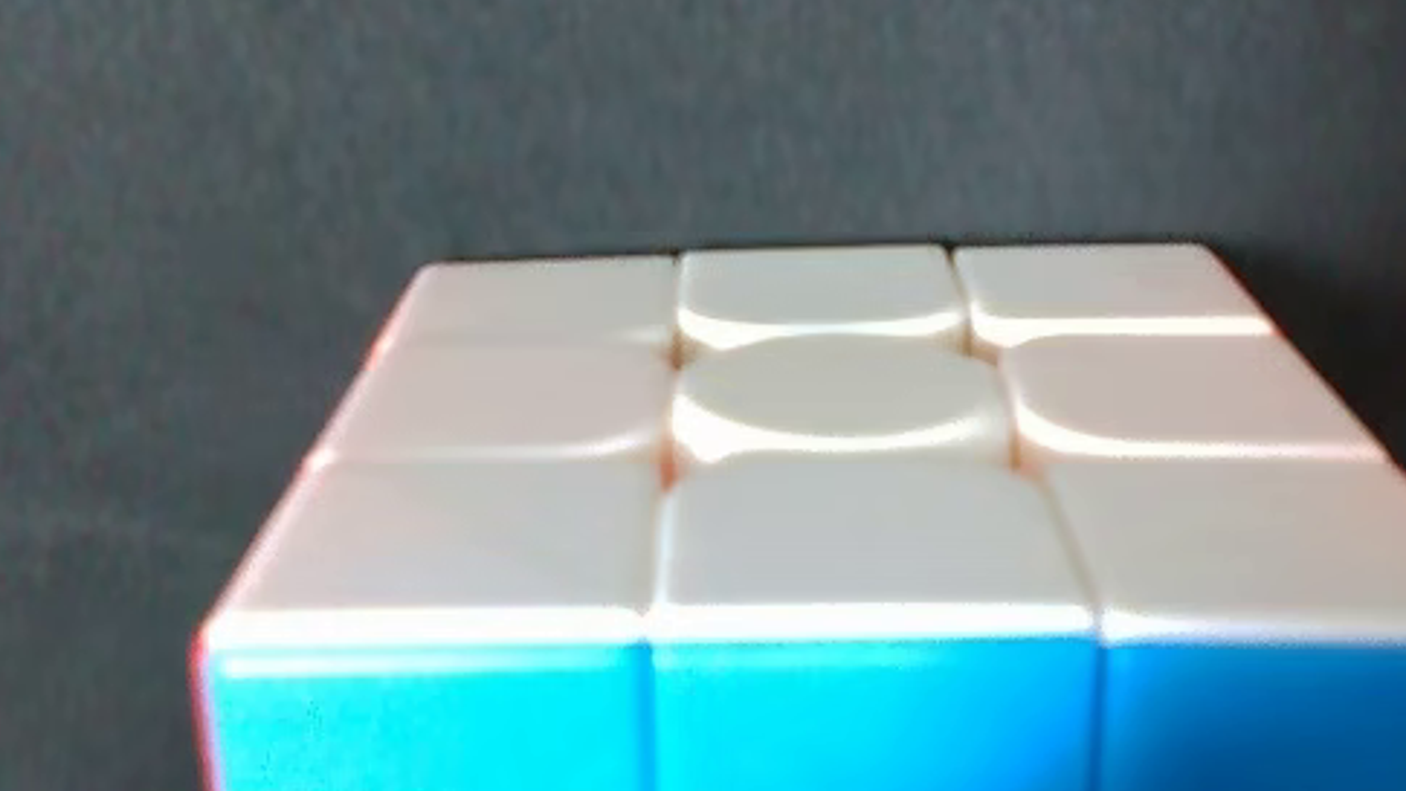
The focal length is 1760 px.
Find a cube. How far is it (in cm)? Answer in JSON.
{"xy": [874, 630], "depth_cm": 7.6}
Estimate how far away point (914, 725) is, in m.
0.077
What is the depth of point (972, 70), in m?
0.129
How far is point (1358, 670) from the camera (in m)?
0.076
